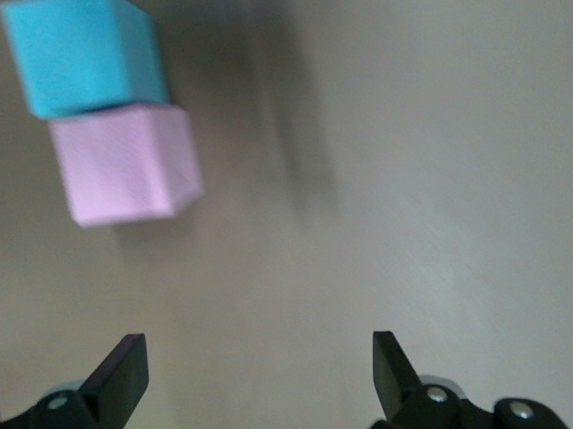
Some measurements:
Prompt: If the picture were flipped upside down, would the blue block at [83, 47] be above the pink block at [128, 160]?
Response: no

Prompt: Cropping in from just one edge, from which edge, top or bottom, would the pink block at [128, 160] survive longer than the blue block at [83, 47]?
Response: top

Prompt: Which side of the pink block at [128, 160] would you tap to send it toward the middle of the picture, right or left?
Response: left

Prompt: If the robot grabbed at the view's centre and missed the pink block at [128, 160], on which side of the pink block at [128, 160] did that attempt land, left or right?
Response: right

